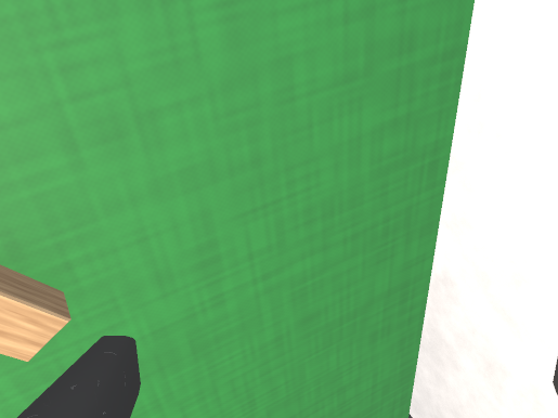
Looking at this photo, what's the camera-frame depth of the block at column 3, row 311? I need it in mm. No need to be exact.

195

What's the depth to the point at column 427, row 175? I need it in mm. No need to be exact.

302

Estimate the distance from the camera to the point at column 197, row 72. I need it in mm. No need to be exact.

199

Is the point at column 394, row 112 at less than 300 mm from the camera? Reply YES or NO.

YES.

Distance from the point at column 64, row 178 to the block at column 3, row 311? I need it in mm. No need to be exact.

53

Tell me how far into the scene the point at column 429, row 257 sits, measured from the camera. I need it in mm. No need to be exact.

352

